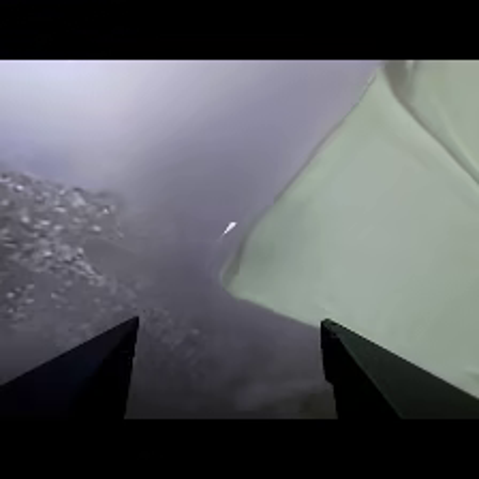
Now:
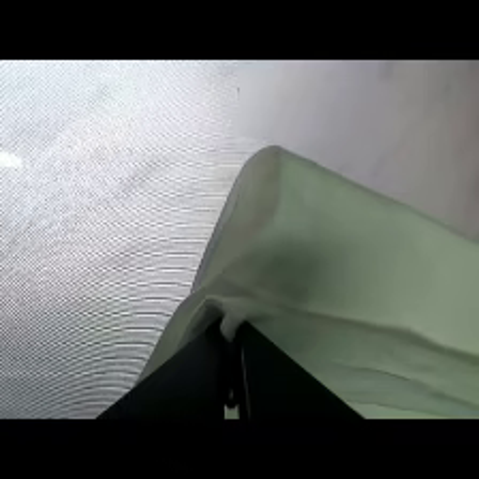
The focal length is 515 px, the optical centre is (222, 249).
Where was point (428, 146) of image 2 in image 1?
out of view
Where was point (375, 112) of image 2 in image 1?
out of view
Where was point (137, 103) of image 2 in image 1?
out of view
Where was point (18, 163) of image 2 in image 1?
out of view
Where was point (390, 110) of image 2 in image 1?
out of view
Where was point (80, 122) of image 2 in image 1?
out of view
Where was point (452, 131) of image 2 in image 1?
out of view
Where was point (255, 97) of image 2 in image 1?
out of view
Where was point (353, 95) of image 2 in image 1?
out of view
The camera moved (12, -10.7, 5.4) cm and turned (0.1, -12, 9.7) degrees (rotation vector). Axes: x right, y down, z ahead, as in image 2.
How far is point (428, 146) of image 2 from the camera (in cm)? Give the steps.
In image 1: out of view, so can't triangulate
Estimated depth ≈ 26.2 cm
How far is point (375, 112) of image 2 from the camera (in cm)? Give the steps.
In image 1: out of view, so can't triangulate
Estimated depth ≈ 24.1 cm
